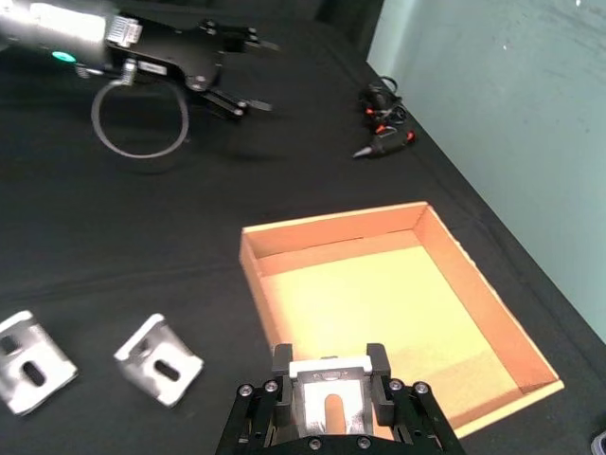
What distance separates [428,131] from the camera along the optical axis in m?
0.963

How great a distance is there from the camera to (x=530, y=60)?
0.687 m

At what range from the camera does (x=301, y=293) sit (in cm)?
33.3

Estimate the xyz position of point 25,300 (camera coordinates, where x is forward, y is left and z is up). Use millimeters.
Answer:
(277, 208, -54)

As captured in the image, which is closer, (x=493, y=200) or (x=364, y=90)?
(x=364, y=90)

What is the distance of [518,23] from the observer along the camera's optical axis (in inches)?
27.72

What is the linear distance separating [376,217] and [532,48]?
1.859 ft

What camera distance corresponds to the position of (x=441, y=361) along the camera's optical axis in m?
0.319

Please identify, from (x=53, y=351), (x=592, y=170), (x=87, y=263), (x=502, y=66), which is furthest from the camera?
(x=502, y=66)

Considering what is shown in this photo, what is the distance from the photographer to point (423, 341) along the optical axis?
0.328 m

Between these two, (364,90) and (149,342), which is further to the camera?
(364,90)

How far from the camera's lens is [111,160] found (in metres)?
0.387

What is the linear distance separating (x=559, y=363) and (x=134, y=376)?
367 millimetres

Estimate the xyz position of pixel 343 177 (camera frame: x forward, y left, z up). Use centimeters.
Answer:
(45.6, -5.0, 6.2)

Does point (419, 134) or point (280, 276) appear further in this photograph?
point (419, 134)

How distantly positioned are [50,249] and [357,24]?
88.0 cm

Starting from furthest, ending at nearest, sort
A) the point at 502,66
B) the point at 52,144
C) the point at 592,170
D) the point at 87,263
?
1. the point at 502,66
2. the point at 592,170
3. the point at 52,144
4. the point at 87,263

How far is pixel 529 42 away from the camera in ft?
2.250

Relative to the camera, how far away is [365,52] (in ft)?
3.257

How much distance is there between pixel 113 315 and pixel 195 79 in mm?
210

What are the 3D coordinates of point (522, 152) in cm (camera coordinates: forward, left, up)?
(72.4, -43.0, 14.9)

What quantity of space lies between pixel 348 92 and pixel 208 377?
490 mm

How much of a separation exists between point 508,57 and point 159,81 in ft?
2.258
